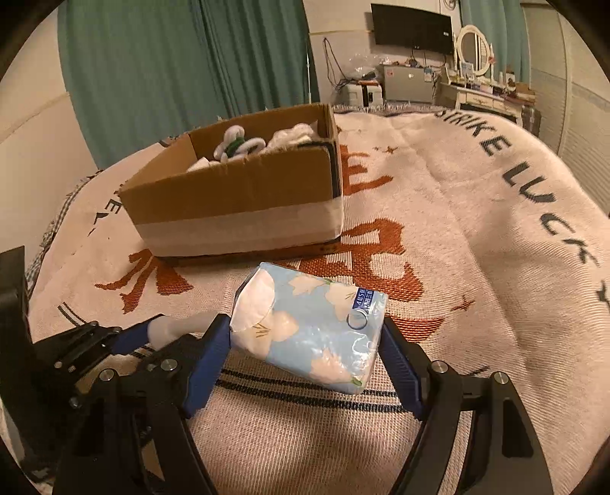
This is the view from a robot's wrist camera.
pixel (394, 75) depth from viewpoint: 49 inches.
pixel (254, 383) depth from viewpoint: 6 inches.
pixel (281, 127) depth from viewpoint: 12 inches.
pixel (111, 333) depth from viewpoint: 5 inches.
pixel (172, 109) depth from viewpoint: 47 inches.
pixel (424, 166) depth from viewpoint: 10 inches.
